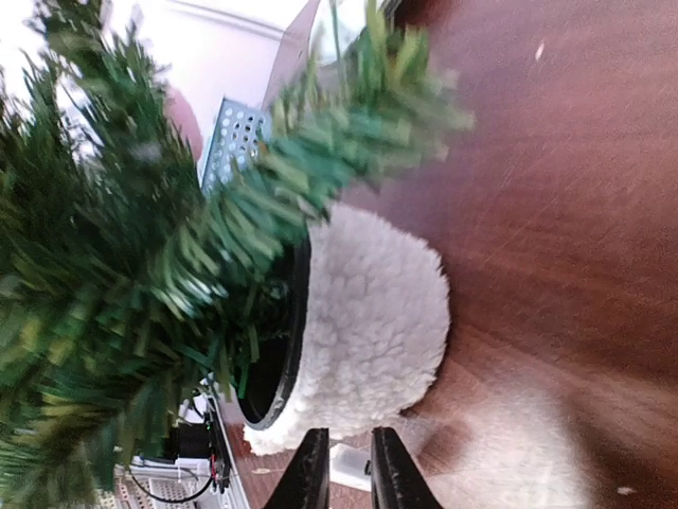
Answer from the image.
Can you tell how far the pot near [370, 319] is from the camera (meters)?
Its depth is about 0.115 m.
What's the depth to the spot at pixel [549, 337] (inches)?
The camera is 3.8 in from the spot at pixel [549, 337].
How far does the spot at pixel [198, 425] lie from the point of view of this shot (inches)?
20.0 in.
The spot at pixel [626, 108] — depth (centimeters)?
7.9 cm.
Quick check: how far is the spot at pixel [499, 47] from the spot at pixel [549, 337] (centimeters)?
Around 12.1 cm.
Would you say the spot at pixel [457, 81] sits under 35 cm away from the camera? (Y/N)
Y.
